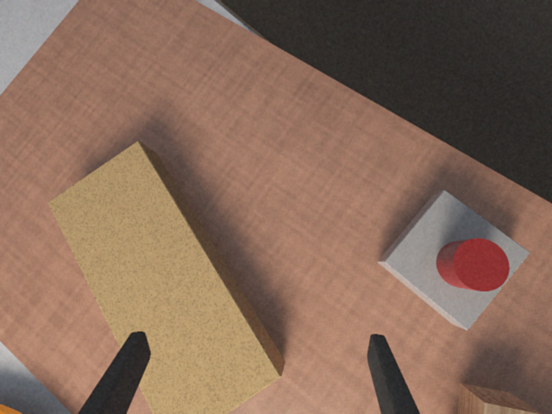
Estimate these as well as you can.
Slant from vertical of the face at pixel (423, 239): 90°
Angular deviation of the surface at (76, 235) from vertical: 90°
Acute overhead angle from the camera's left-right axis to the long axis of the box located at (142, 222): 56°
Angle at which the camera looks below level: 78°
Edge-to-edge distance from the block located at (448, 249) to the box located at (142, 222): 0.095 m
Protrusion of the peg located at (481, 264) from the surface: 0.025 m
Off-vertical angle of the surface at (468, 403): 0°
